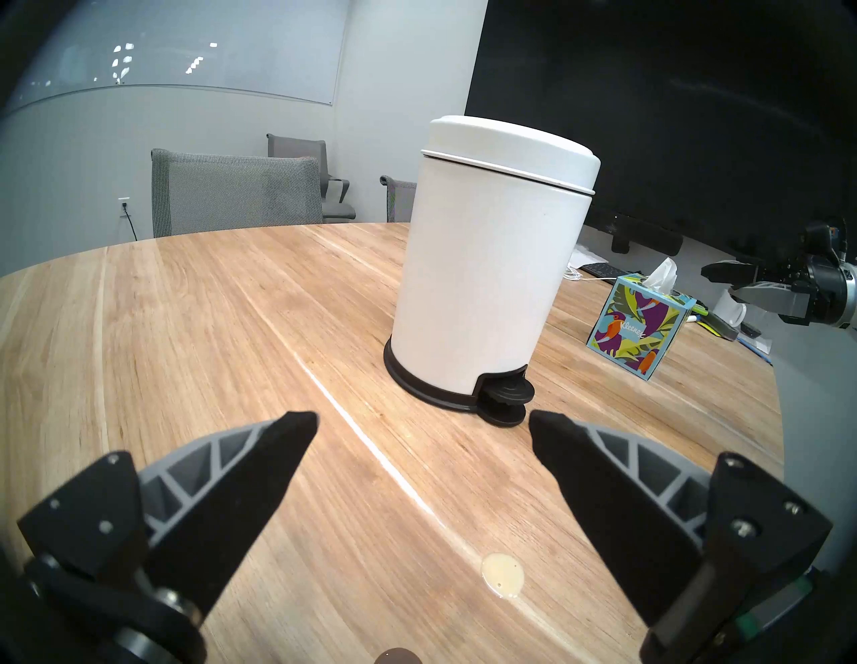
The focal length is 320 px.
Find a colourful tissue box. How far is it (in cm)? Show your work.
Position in the image: (638, 320)
Edge pixels: (605, 304), (671, 341)
Size in the image = sqrt((671 - 605)^2 + (341 - 304)^2) = 76 px
Real size: about 11.2 cm
Distance from the camera = focal length * real size / size in the image = 320 * 11.2 / 76 = 47.2 cm
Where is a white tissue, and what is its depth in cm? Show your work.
Position in the image: (664, 275)
Edge pixels: (652, 290), (677, 267)
Size in the image = sqrt((677 - 652)^2 + (290 - 267)^2) = 34 px
Real size: about 4.9 cm
Distance from the camera = focal length * real size / size in the image = 320 * 4.9 / 34 = 46.1 cm
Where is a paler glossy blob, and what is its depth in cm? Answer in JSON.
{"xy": [502, 573], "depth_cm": 20.6}
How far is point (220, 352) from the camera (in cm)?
34.8
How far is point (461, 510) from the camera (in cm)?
24.6
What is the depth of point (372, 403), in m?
0.33
